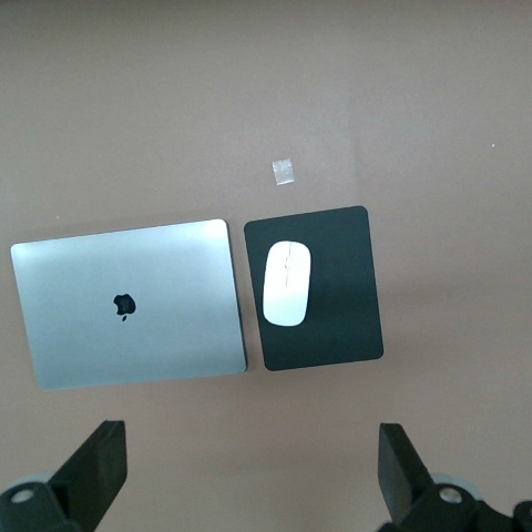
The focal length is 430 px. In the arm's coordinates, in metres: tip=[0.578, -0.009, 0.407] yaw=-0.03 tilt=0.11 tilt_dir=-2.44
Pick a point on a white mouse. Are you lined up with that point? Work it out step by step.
White mouse: at (288, 268)
Spot straight below the gripper: (297, 269)
Offset right in the image ≈ -0.011 m
Offset up in the image ≈ 0.002 m
Image right, in the arm's axes = (cos(yaw), sin(yaw)) = (cos(-0.03), sin(-0.03)) = (1.000, -0.030)
Image up, in the arm's axes = (-sin(yaw), cos(yaw)) = (0.030, 1.000)
Move = offset right · image right + offset up · image up = -0.011 · (1.000, -0.030) + 0.002 · (0.030, 1.000) = (-0.011, 0.002) m
New position = tip + move = (0.578, -0.009) + (-0.011, 0.002) = (0.567, -0.007) m
Distance to move = √((-0.011)² + 0.002²) = 0.011 m
Lined up (within 0.02 m)? 0.011 < 0.02, so yes
